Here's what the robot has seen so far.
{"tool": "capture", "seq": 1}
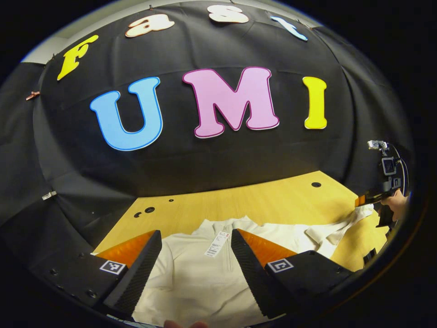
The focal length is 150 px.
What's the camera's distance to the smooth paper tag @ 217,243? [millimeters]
about 391 millimetres
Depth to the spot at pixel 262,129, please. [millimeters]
about 576 millimetres
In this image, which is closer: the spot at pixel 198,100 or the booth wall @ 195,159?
the spot at pixel 198,100
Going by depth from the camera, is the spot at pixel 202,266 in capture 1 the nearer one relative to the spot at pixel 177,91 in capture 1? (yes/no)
yes
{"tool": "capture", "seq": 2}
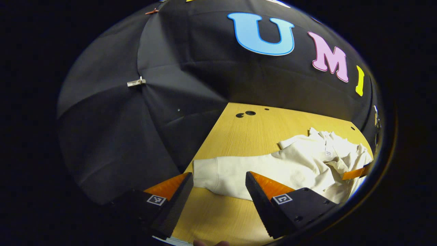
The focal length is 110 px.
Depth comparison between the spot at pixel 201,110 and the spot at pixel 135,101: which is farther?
the spot at pixel 201,110
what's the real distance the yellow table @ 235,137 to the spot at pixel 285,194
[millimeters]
about 306 millimetres
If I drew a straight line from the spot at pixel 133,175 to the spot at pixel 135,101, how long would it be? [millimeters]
about 412 millimetres
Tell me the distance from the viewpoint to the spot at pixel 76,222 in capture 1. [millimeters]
about 464 millimetres
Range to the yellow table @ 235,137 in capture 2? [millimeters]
about 369 millimetres
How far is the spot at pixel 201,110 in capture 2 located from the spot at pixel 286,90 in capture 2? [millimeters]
about 520 millimetres
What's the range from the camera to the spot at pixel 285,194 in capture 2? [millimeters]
about 64 millimetres
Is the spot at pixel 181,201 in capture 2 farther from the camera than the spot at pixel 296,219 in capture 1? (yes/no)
no
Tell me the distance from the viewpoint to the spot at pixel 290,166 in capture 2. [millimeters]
about 223 millimetres
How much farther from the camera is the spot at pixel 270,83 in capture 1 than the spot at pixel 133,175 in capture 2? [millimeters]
124 millimetres
